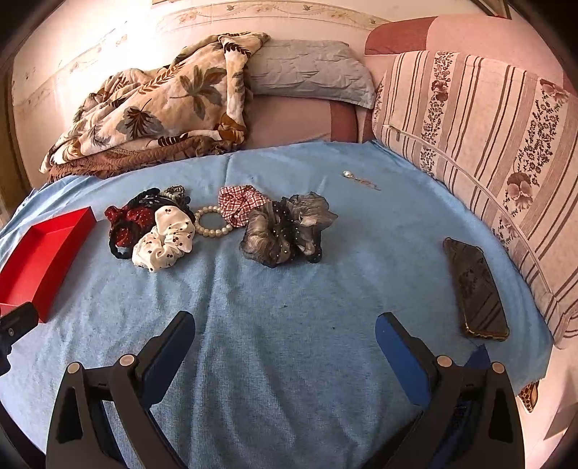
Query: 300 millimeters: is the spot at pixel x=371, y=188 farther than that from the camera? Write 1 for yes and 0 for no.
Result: 1
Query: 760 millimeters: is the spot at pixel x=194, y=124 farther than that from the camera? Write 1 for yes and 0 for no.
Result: 0
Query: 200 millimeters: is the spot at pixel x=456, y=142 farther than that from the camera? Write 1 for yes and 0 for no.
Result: 1
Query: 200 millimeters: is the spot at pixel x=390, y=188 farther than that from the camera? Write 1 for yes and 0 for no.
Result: 1
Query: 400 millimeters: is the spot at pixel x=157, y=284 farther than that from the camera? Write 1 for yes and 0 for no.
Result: 0
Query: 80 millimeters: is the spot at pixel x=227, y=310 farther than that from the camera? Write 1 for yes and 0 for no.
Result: 1
